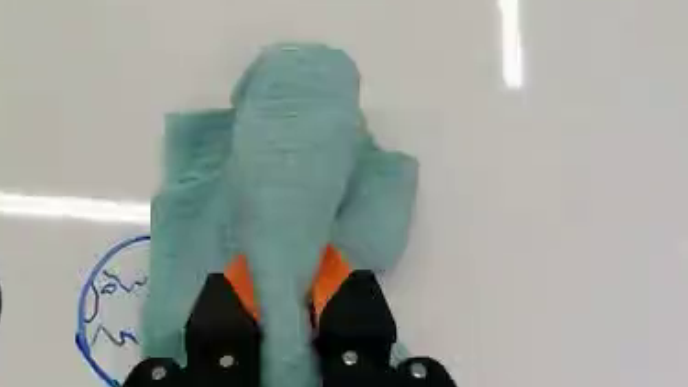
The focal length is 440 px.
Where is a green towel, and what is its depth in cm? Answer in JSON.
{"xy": [277, 175], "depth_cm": 16.0}
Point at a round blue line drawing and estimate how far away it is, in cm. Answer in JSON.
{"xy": [107, 323], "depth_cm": 23.5}
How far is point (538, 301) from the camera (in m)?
0.24
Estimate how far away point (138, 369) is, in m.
0.12
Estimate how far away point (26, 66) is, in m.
0.28
